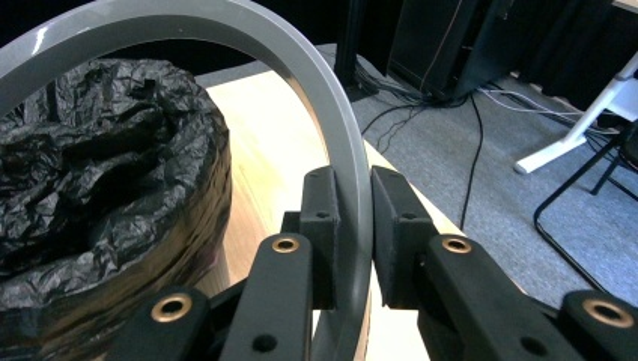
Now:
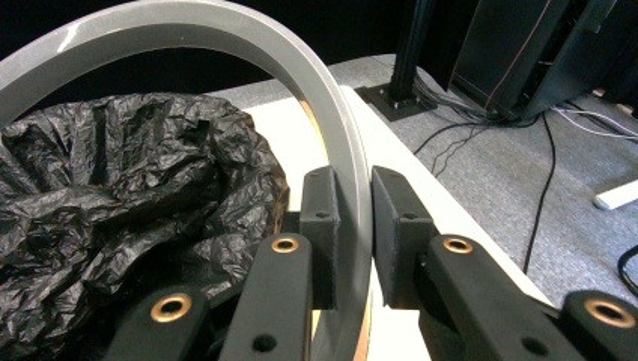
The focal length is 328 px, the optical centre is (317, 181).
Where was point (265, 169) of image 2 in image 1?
[206, 110]
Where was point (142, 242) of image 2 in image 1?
[105, 164]
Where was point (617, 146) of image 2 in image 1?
[531, 120]
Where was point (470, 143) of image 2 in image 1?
[409, 123]
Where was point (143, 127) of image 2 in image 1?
[92, 90]
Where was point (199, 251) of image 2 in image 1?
[155, 176]
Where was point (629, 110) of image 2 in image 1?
[540, 88]
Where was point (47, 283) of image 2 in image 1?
[27, 194]
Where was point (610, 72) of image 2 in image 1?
[522, 56]
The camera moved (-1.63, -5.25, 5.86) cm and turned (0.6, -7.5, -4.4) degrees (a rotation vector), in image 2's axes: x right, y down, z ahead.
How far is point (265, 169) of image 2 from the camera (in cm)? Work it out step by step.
Match in image 1: (206, 110)
Lens distortion: small
With the camera's turn undone = (206, 110) rotated by (-0.6, 7.5, 4.4) degrees = (258, 109)
Disparity in y = 109 - 169 = -60 px
Pixels from centre = 109 - 181 = -72 px
Depth = (focal length · move down - pixels from centre · move ahead) / disparity = (328 · (-5.25) - (-72) · 5.86) / (-60) = (-1722 - (-421.92)) / (-60) = -1300.08 / (-60) = 21.7 cm
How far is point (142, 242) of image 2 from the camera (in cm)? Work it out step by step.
Match in image 1: (105, 164)
Lens distortion: small
With the camera's turn undone = (105, 164) rotated by (-0.6, 7.5, 4.4) degrees = (163, 155)
Disparity in y = 155 - 242 = -87 px
Pixels from centre = 155 - 181 = -26 px
Depth = (focal length · move down - pixels from centre · move ahead) / disparity = (328 · (-5.25) - (-26) · 5.86) / (-87) = (-1722 - (-152.36)) / (-87) = -1569.64 / (-87) = 18.0 cm
